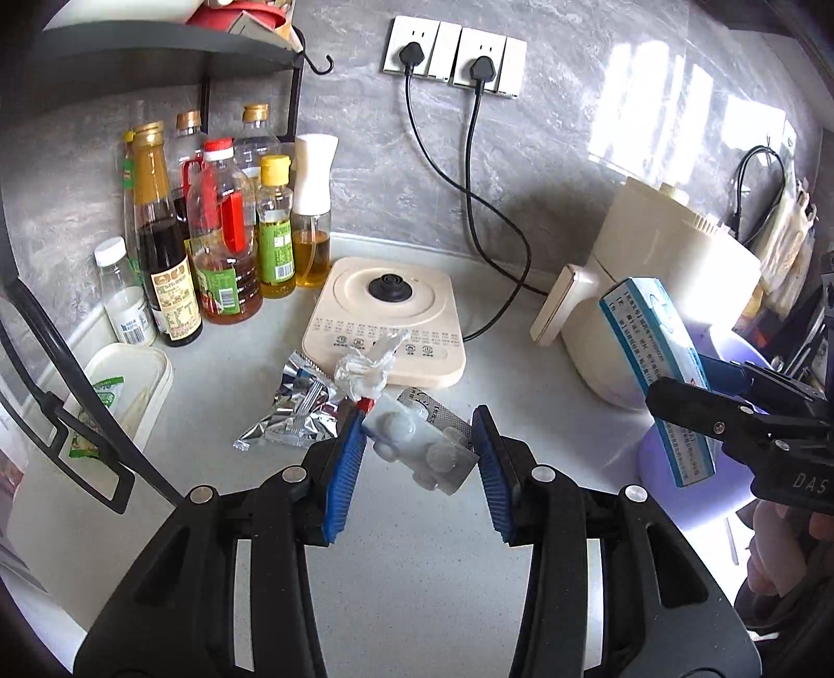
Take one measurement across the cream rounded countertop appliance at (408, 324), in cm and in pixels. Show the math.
Real size ≈ 16.7 cm
Edge pixels: (314, 311), (461, 332)
Apparent size = √((461 - 314)² + (332 - 311)²) = 148 px
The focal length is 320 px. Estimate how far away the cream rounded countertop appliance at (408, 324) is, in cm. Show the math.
Distance from the camera = focal length × real size / apparent size = 320 × 16.7 / 148 = 36.1 cm
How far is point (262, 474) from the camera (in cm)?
21.9
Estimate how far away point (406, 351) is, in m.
0.322
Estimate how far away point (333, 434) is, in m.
0.253
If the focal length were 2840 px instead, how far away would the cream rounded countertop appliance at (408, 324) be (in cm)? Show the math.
Distance from the camera = focal length × real size / apparent size = 2840 × 16.7 / 148 = 320.5 cm
